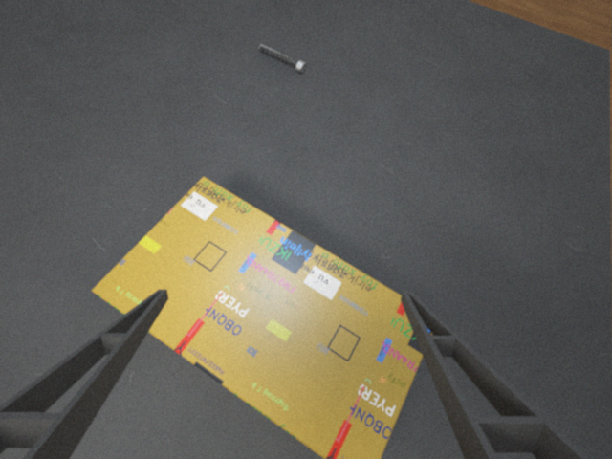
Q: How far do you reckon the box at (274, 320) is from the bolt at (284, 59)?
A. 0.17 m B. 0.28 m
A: B.
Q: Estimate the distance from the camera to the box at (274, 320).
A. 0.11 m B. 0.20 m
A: B.
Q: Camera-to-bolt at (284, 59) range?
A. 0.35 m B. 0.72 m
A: A.
